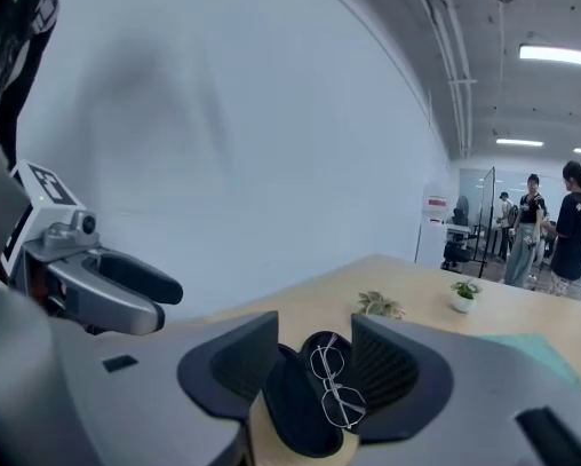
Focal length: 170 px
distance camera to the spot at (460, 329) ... 24 cm
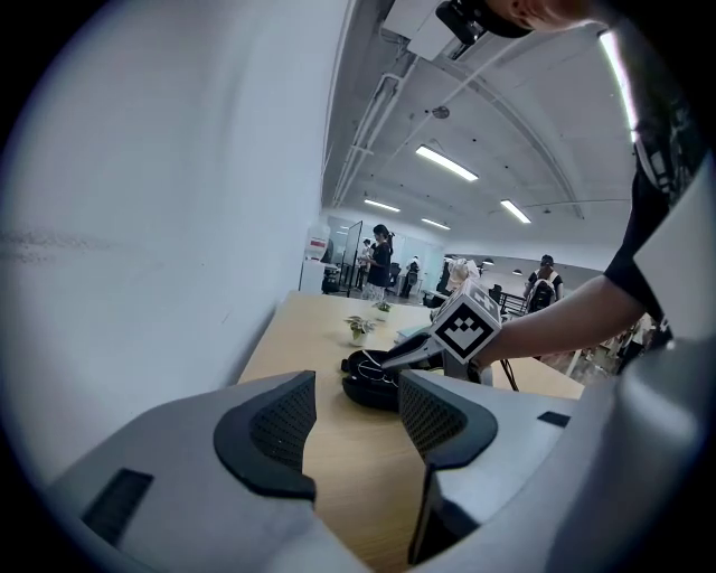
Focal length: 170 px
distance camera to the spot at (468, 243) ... 495 cm
